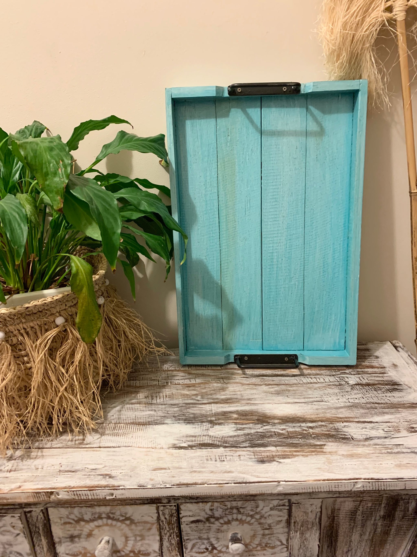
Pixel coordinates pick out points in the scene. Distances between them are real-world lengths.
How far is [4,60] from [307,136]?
751 millimetres

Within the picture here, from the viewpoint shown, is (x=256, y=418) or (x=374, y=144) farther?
(x=374, y=144)

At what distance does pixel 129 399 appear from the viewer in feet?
2.71

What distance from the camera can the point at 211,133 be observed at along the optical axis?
857 mm

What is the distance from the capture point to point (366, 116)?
876 mm

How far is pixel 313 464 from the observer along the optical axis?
0.63 m

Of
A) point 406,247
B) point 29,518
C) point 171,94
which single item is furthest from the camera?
point 406,247

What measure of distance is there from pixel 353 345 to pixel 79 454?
2.17 feet

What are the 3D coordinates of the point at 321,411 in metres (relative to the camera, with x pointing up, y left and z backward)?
(-0.27, -0.23, -0.77)

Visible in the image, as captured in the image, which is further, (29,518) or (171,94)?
(171,94)

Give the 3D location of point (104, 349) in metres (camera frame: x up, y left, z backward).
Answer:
(-0.15, 0.23, -0.80)

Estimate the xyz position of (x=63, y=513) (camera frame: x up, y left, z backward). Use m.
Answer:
(-0.41, 0.25, -0.64)

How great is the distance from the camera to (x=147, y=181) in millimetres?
878

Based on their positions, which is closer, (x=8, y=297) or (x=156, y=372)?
(x=8, y=297)

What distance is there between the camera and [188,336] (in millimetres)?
970

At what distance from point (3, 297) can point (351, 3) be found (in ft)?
2.98

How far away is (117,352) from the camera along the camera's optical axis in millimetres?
858

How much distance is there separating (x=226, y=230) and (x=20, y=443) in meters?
0.62

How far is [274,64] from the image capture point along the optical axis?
0.89 meters

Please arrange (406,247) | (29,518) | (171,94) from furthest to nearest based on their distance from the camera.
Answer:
(406,247)
(171,94)
(29,518)

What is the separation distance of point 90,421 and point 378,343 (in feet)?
2.56

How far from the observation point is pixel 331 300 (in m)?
0.93

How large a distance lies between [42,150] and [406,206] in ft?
2.89
